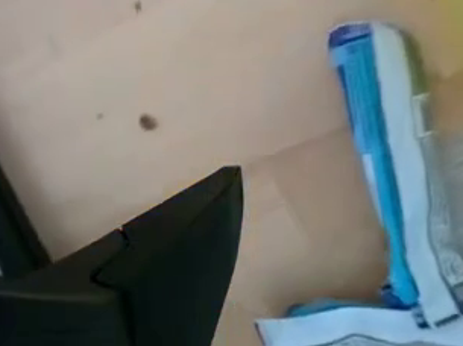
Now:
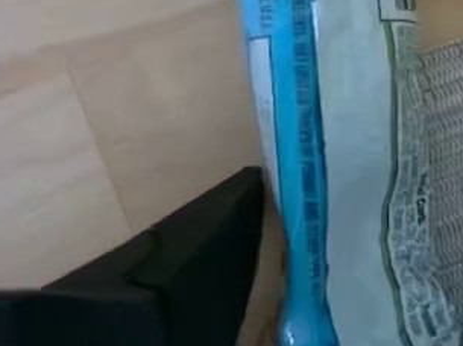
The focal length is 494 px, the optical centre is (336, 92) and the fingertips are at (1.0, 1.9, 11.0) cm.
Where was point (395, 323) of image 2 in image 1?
[437, 270]
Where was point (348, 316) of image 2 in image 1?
[417, 268]
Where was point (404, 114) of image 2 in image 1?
[433, 176]
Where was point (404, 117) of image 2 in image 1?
[433, 177]
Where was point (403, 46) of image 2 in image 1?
[427, 147]
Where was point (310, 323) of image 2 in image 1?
[401, 272]
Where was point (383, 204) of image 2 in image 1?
[427, 219]
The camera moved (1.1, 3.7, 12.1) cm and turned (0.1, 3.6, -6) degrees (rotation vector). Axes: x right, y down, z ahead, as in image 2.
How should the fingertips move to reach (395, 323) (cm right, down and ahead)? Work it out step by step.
Same point in image 1: (437, 270)
Lens distortion: small
Without the rotation = (437, 270) rotated by (-0.1, -3.6, 6) degrees = (386, 277)
Parallax in y = 277 − 323 = -46 px
Pixels from centre = 277 − 92 = 185 px
Depth = (focal length × move down − pixels from centre × move ahead) ÷ parallax = (494 × 3.7 − 185 × 12.1) ÷ (-46) = (1827.8 − 2238.5) ÷ (-46) = -410.7 ÷ (-46) = 8.9 cm
Right of the camera = (x − centre x) × depth ÷ focal length = (395 − 336) × 8.9 ÷ 494 = 1.1 cm
Down from the camera = (y − centre y) × depth ÷ focal length = (323 − 92) × 8.9 ÷ 494 = 4.2 cm
From the fingertips = (right, down, depth) − fingertips = (1.1, 4.2, 8.9) − (1.0, 1.9, 11.0) = (0.1, 2.3, -2.1) cm
Between the fingers? maybe
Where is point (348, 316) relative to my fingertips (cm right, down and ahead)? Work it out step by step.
Same point in image 1: (417, 268)
Lens distortion: small
Without the rotation = (417, 268) rotated by (-0.1, -3.6, 6) degrees = (367, 274)
Parallax in y = 274 − 316 = -42 px
Pixels from centre = 274 − 92 = 182 px
Depth = (focal length × move down − pixels from centre × move ahead) ÷ parallax = (494 × 3.7 − 182 × 12.1) ÷ (-42) = (1827.8 − 2202.2) ÷ (-42) = -374.4 ÷ (-42) = 8.9 cm
Right of the camera = (x − centre x) × depth ÷ focal length = (348 − 336) × 8.9 ÷ 494 = 0.2 cm
Down from the camera = (y − centre y) × depth ÷ focal length = (316 − 92) × 8.9 ÷ 494 = 4.0 cm
From the fingertips = (right, down, depth) − fingertips = (0.2, 4.0, 8.9) − (1.0, 1.9, 11.0) = (-0.8, 2.1, -2.1) cm
Between the fingers? maybe
